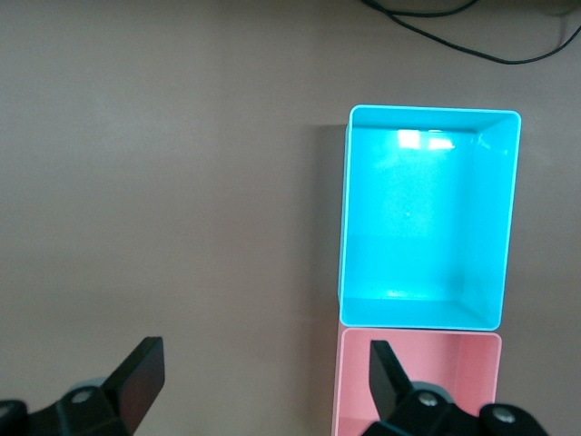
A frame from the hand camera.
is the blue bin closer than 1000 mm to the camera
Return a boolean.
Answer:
True
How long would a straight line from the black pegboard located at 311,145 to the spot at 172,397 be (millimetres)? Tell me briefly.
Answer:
No black pegboard in view, so I can't say.
